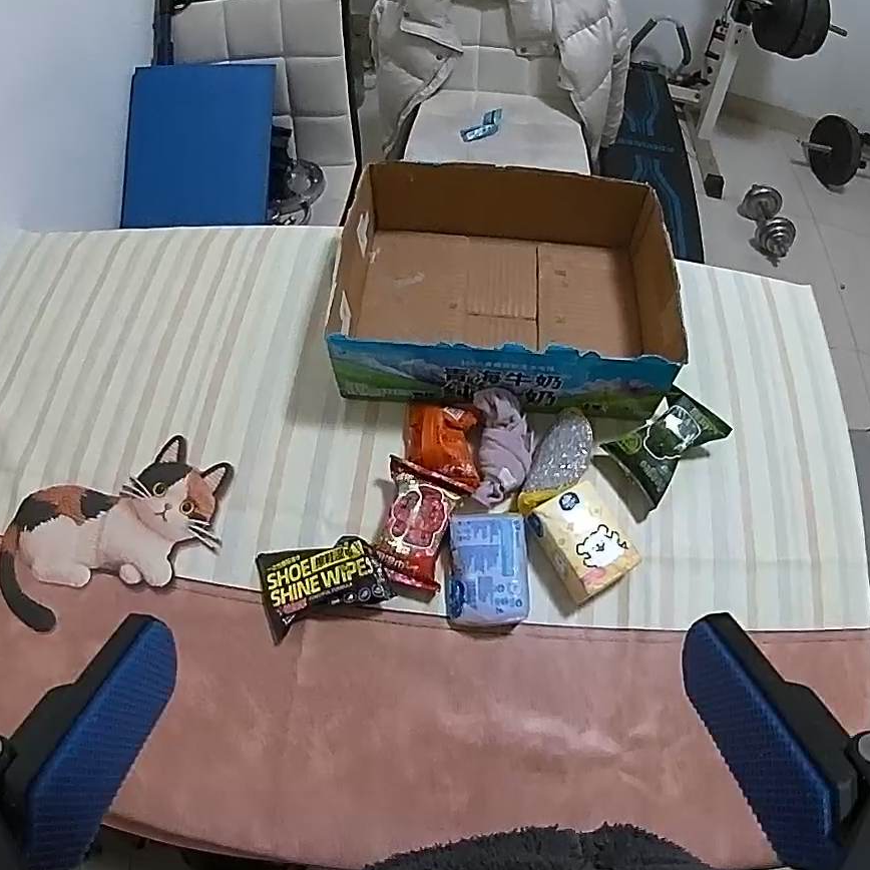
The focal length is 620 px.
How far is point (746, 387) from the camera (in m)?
0.67
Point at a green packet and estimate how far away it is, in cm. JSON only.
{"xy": [665, 444], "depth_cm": 60.4}
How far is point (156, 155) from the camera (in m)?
1.03
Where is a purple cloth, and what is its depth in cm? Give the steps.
Pixel: (505, 447)
Edge pixels: (502, 389), (503, 500)
Size in pixels = sqrt((503 - 502)^2 + (500 - 389)^2) = 111 px
Physical size: about 11.0 cm
Distance from the camera = focal length * physical size / size in pixels = 620 * 11.0 / 111 = 61.4 cm
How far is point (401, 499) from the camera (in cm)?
56.5
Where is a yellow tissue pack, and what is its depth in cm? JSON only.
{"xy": [583, 544], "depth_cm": 54.4}
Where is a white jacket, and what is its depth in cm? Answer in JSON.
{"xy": [588, 16], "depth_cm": 116.0}
